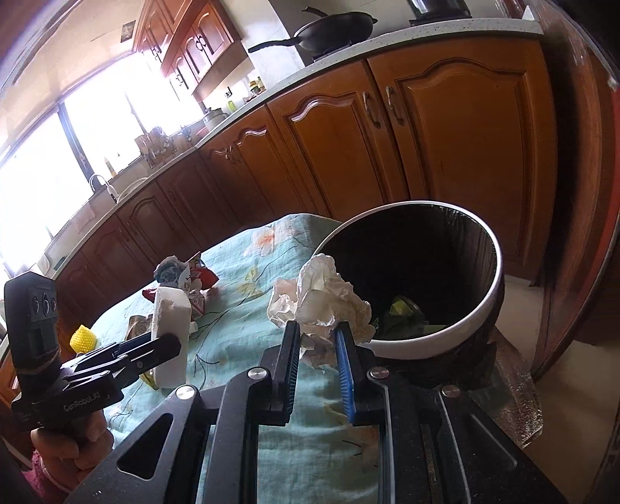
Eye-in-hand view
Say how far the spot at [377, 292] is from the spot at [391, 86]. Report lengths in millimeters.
My estimate is 512 millimetres.
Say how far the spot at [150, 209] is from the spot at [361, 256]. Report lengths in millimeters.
My estimate is 1494 millimetres.
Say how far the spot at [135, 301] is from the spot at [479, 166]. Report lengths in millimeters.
My estimate is 952 millimetres.
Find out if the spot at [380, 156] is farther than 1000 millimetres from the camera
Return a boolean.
false
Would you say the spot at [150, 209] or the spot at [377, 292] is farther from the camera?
The spot at [150, 209], I'd say.
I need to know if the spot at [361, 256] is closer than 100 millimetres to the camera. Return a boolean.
false
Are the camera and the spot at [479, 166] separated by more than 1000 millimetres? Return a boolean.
false
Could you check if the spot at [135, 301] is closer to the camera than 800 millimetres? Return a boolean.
true
